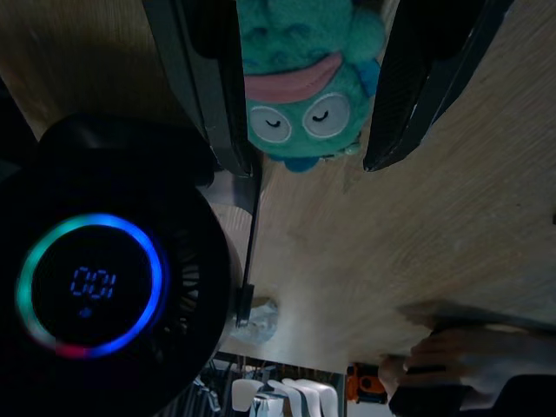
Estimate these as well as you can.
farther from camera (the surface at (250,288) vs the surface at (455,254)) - The surface at (455,254).
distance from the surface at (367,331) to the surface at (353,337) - 4.8 cm.
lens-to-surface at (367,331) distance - 54.5 cm.
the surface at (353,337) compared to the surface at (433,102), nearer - The surface at (433,102).
